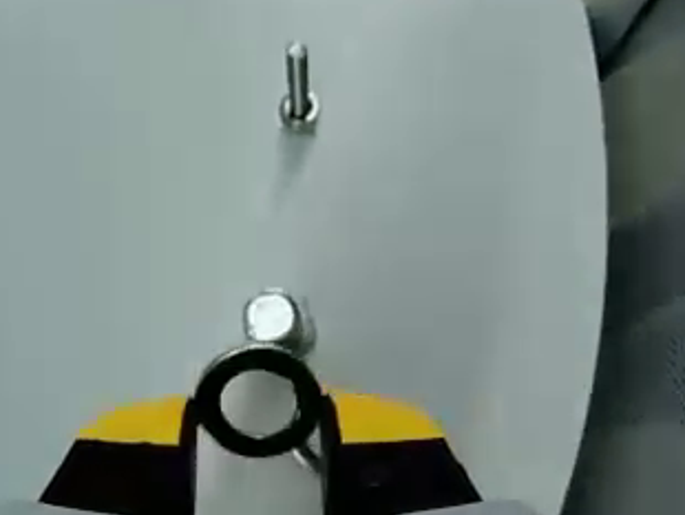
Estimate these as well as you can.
From this vantage point, how far off is the point at <297, 217>, in m? ~0.231 m
Could you estimate how far the point at <310, 235> is from the camera, in m? ~0.229 m
Quick sanity check: the point at <367, 458> more than 0.1 m out from the camera? Answer yes or no. no
Give the depth of the point at <617, 3> relative to the camera. (in m) ~0.271 m
what depth is the point at <454, 118> at
(in m) ~0.249 m
distance from camera to the point at <25, 306>, in m? ~0.209 m
